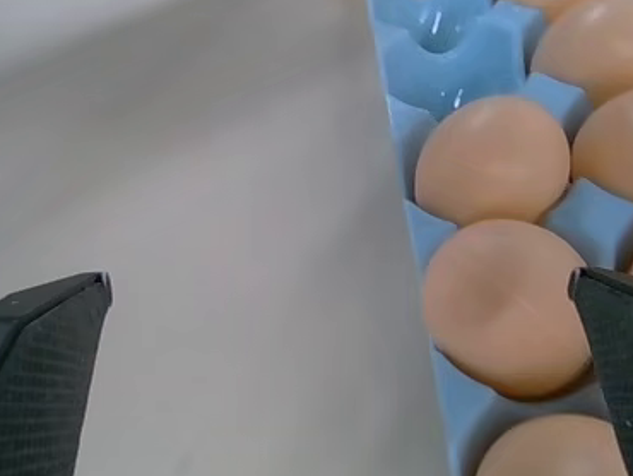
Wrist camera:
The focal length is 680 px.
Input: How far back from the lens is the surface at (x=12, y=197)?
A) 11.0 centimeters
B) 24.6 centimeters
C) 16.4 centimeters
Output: B
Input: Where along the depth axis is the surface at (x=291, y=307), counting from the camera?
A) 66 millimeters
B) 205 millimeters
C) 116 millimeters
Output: B
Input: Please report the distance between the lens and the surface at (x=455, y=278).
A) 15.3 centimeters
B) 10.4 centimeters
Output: A
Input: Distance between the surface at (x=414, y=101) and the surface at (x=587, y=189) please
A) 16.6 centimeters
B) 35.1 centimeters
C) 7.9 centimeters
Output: C
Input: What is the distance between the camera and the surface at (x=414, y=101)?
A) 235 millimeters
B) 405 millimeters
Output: A
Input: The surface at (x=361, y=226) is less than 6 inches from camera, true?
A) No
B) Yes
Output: A
